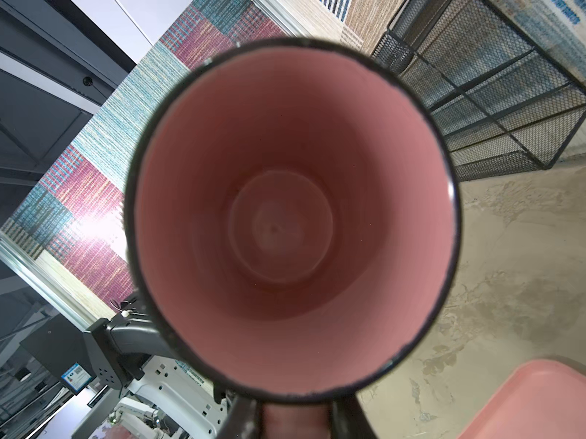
**Next, the distance between the surface at (67, 63) and the surface at (15, 35). (in meters) A rough figure will do. Number only.**
0.4

**Under 1 m from the camera, the surface at (50, 88)? (Y/N)**
N

**How far back from the surface at (442, 353) is the surface at (17, 108) along the optical axis, in meters? A rough figure will do. Number only.**
1.9

**From this vantage point, how far off is the surface at (67, 63), in meters? A rough figure will do. Number only.**
2.2

**What distance separates the surface at (15, 35) from the camera, in meters? A rough figure will do. Number only.**
1.8

